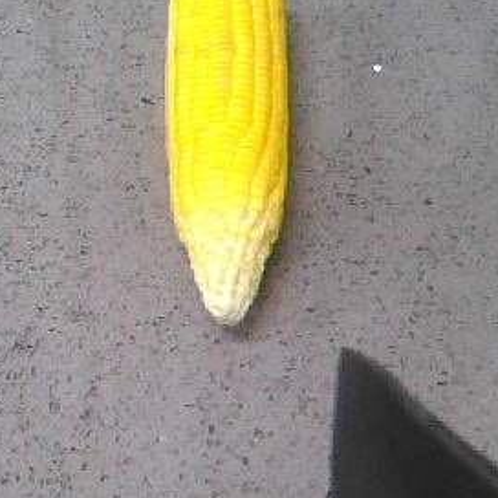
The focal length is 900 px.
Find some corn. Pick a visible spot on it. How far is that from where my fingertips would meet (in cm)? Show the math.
Where the fingertips would meet: at (152, 451), depth: about 11.7 cm
Corn: at (227, 97), depth: about 33.4 cm
Forward = object depth - fingertip depth = 33.4 - 11.7 = 21.7 cm
Right of the fingertips: about 3.3 cm
Down from the fingertips: about -7.1 cm
Total distance = sqrt(forward^2 + right^2 + down^2) = sqrt(21.7^2 + 3.3^2 + (-7.1)^2) = 23.1 cm
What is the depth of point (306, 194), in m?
0.36
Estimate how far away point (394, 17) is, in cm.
43.4
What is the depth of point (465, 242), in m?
0.34
